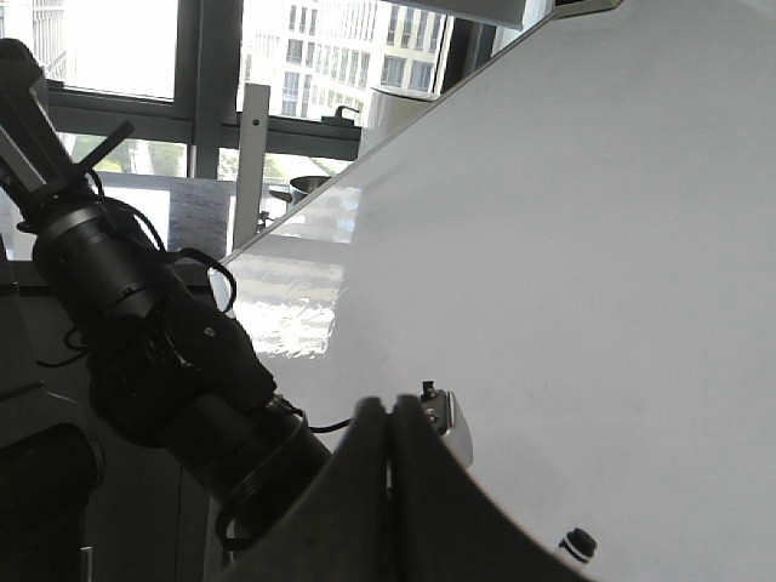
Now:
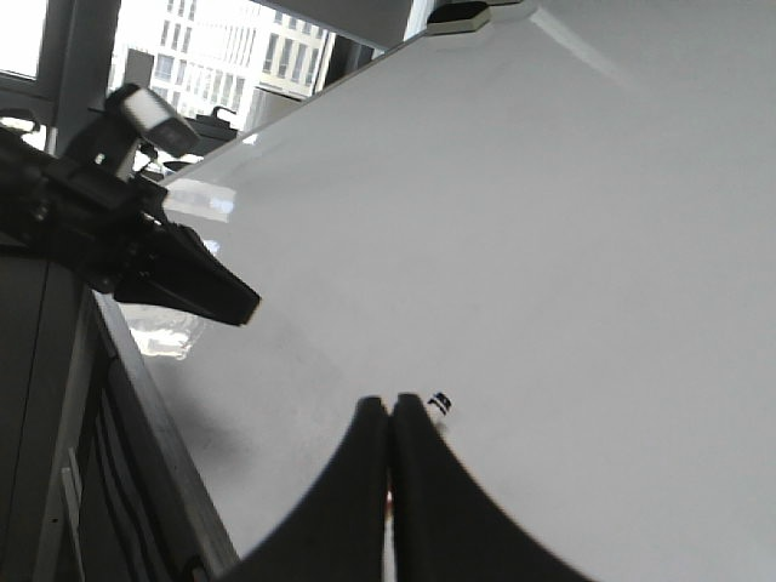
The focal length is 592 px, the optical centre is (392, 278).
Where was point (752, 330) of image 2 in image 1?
out of view
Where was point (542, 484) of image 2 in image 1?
out of view
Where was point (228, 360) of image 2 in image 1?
hidden
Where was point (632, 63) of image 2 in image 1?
out of view
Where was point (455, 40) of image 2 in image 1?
[591, 20]
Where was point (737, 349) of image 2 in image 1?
out of view
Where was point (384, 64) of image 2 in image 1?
[511, 57]
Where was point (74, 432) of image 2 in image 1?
hidden
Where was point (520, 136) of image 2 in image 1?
[682, 151]
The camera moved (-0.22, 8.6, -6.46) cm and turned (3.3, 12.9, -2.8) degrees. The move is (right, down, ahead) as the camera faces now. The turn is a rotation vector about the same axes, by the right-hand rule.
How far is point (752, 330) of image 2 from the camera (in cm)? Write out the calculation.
In image 1: out of view, so can't triangulate
Depth ≈ 38.0 cm
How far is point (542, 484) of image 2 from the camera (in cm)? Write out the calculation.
In image 1: out of view, so can't triangulate
Depth ≈ 35.1 cm
